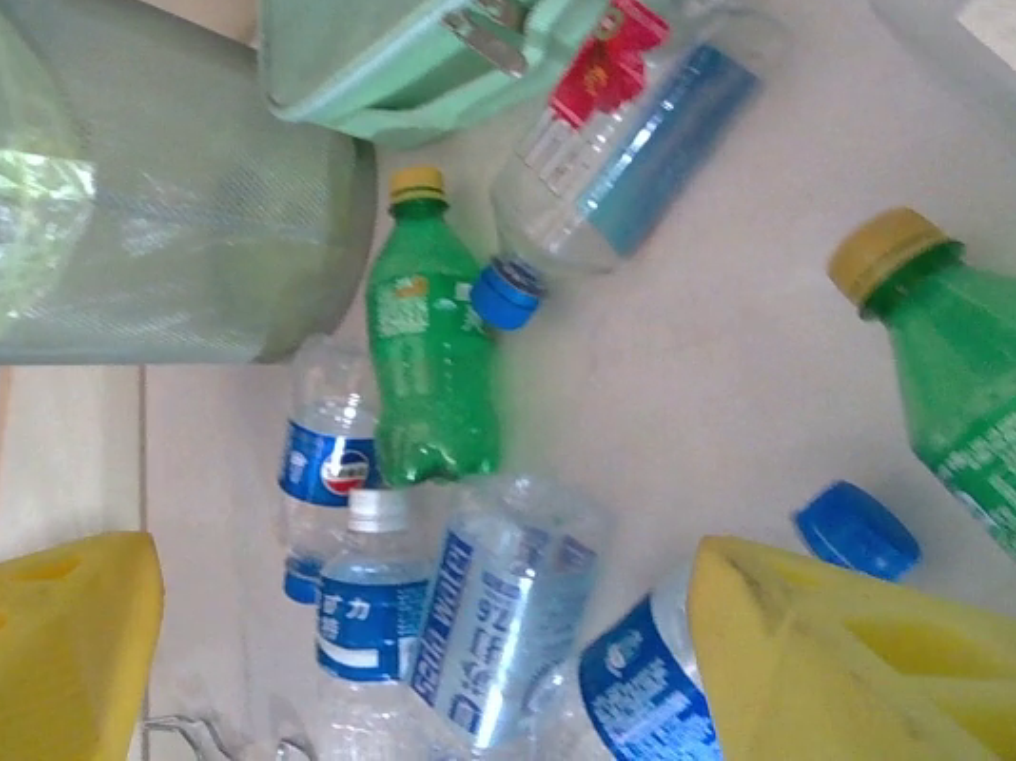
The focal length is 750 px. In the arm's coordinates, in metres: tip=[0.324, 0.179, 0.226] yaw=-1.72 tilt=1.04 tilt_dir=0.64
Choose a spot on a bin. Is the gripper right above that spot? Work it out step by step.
Bin: at (40, 191)
Spot straight below the gripper: (958, 502)
Error right in the image ≈ -0.273 m
Error up in the image ≈ 0.125 m
Image right, in the arm's axes = (cos(yaw), sin(yaw)) = (cos(-1.72), sin(-1.72)) = (-0.149, -0.989)
Image up, in the arm's axes = (-sin(yaw), cos(yaw)) = (0.989, -0.149)
Move = error right · image right + error up · image up = -0.273 · (-0.149, -0.989) + 0.125 · (0.989, -0.149) = (0.164, 0.251) m
New position = tip + move = (0.324, 0.179) + (0.164, 0.251) = (0.488, 0.430) m
Distance to move = √(0.164² + 0.251²) = 0.300 m
Lined up (within 0.02 m)? 0.300 ≥ 0.02, so no
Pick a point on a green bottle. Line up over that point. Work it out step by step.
Green bottle: at (429, 333)
Spot straight below the gripper: (958, 502)
Error right in the image ≈ -0.189 m
Error up in the image ≈ 0.068 m
Image right, in the arm's axes = (cos(yaw), sin(yaw)) = (cos(-1.72), sin(-1.72)) = (-0.149, -0.989)
Image up, in the arm's axes = (-sin(yaw), cos(yaw)) = (0.989, -0.149)
Move = error right · image right + error up · image up = -0.189 · (-0.149, -0.989) + 0.068 · (0.989, -0.149) = (0.095, 0.177) m
New position = tip + move = (0.324, 0.179) + (0.095, 0.177) = (0.419, 0.356) m
Distance to move = √(0.095² + 0.177²) = 0.201 m
Lined up to begin with (within 0.02 m)? 0.201 ≥ 0.02, so no
